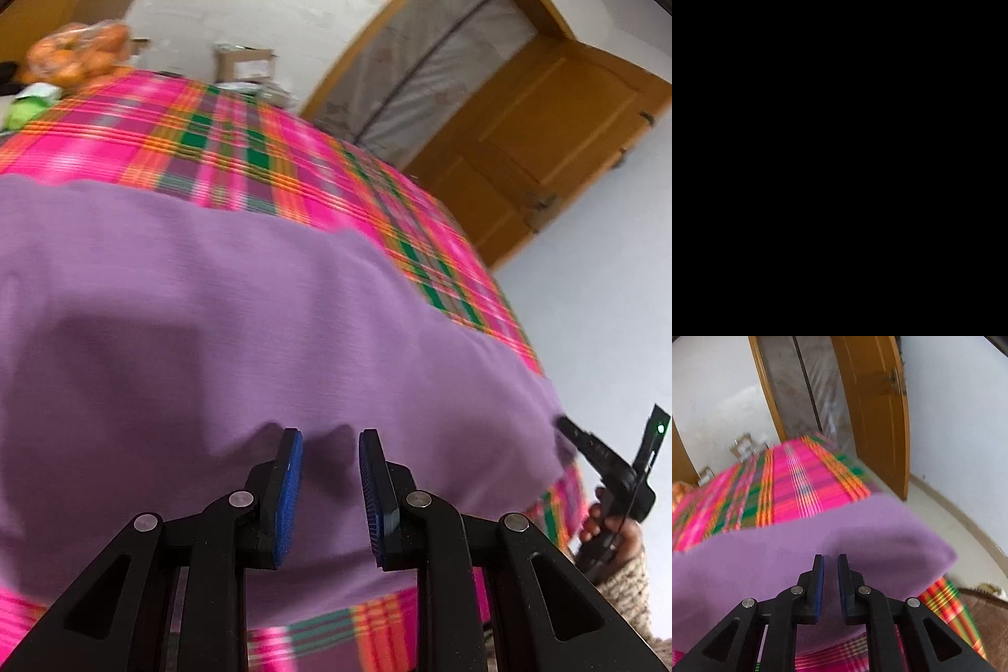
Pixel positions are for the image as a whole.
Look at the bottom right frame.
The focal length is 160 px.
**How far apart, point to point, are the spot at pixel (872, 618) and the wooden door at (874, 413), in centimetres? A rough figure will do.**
137 cm

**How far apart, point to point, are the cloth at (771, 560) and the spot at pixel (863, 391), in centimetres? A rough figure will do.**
145 cm

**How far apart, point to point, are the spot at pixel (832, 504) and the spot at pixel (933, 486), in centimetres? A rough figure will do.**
122 cm

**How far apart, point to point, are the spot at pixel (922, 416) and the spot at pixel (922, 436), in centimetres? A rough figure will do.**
16 cm

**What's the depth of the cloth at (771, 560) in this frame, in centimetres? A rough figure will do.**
13 cm

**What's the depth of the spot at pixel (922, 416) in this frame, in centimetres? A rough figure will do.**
94 cm

